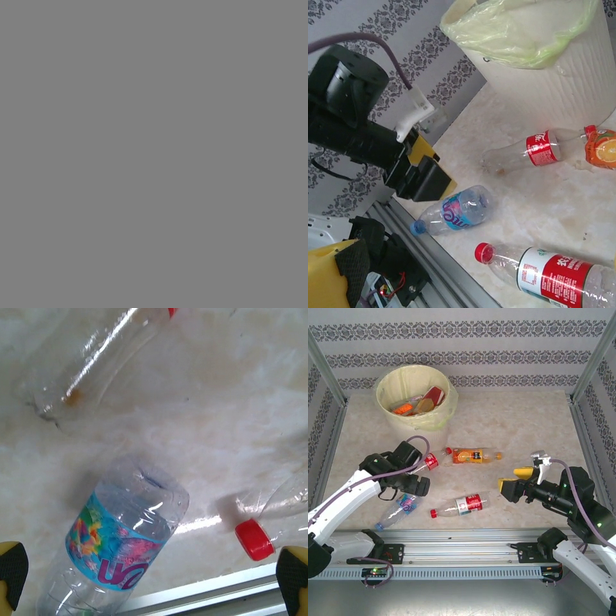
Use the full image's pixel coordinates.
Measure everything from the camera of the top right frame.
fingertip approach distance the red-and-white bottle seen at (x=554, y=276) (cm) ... 14
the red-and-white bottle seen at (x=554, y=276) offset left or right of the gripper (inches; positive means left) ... -3
